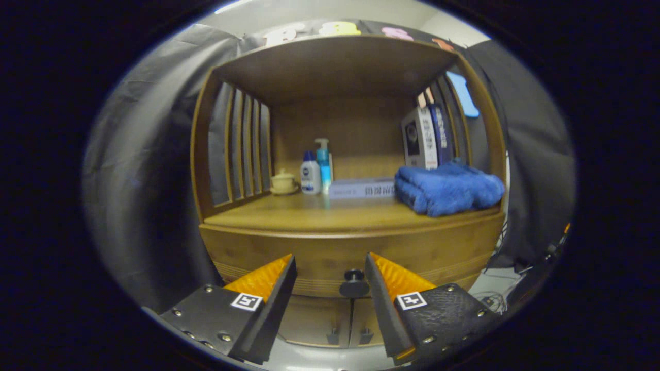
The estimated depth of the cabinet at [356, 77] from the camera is 36cm.
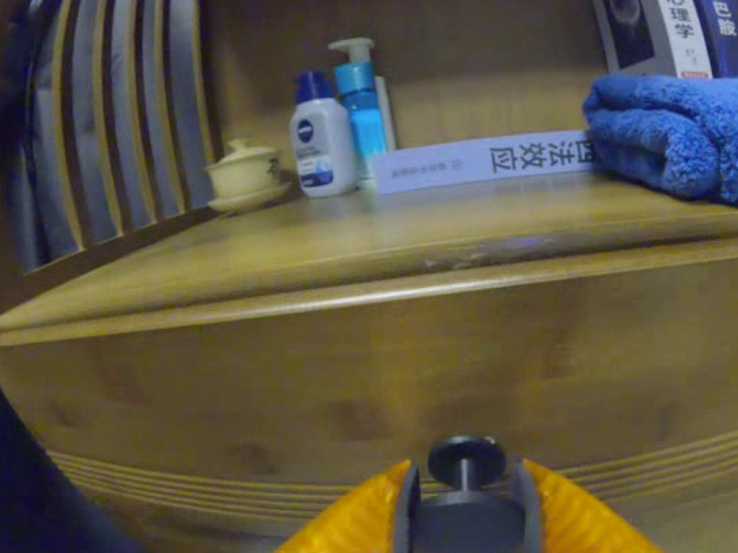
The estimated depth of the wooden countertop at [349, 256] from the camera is 14cm.
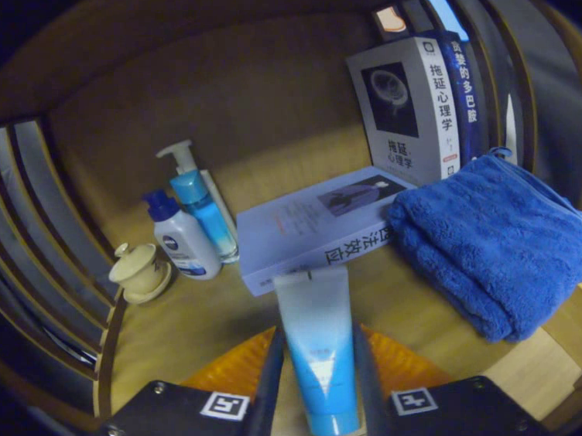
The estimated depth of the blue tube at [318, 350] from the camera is 11cm.
